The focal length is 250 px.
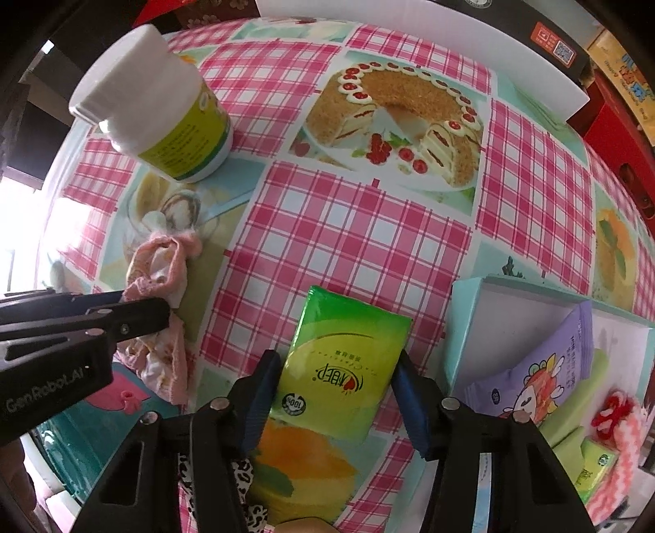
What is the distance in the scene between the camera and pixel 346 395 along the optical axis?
94 millimetres

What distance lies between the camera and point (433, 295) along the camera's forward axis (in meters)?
0.118

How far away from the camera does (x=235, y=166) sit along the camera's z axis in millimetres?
127

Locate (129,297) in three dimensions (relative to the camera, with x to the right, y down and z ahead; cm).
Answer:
(-10.5, 0.5, 9.9)

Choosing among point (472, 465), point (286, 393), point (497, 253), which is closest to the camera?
point (472, 465)

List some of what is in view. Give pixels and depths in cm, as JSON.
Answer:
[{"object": "green tissue pack", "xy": [347, 361], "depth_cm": 9.5}, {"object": "tablecloth", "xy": [347, 229], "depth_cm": 12.2}, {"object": "open box", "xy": [531, 327], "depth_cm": 11.0}, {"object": "white bottle", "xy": [164, 110], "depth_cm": 6.6}]

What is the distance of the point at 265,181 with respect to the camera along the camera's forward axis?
4.95 inches

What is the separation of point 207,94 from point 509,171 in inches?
7.08

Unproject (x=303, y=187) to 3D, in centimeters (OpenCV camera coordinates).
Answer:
(-1.5, -5.3, 12.4)

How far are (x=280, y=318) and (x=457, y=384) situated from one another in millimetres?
96

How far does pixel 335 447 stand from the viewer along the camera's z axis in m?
0.115

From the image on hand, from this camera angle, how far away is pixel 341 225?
0.400 ft

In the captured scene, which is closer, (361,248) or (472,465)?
(472,465)

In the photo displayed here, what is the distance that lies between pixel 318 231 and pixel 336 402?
0.261ft

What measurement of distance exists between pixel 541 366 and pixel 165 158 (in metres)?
0.215

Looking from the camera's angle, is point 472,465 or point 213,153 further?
point 213,153

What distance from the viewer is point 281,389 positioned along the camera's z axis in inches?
3.72

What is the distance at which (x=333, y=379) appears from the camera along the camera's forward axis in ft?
0.310
